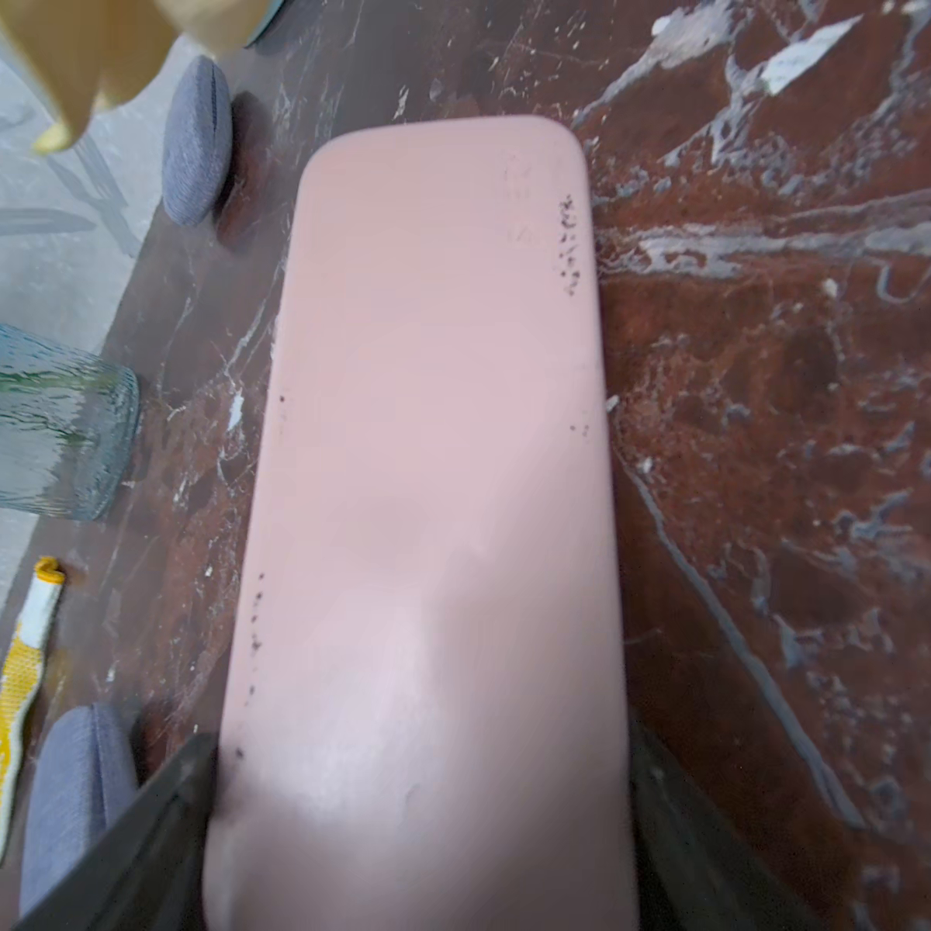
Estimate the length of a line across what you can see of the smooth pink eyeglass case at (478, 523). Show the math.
Actual span: about 6.6 cm
Edges: (250, 523), (614, 523)
Span in the image = 614 - 250 = 364 px
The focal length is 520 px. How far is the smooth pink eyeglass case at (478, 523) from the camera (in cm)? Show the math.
Depth = focal length * actual span / span in the image = 520 * 6.6 / 364 = 9.4 cm
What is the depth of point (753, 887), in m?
0.062
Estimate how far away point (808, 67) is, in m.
0.110
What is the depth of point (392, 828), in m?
0.080
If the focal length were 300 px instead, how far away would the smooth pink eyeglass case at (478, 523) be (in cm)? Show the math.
Depth = focal length * actual span / span in the image = 300 * 6.6 / 364 = 5.4 cm
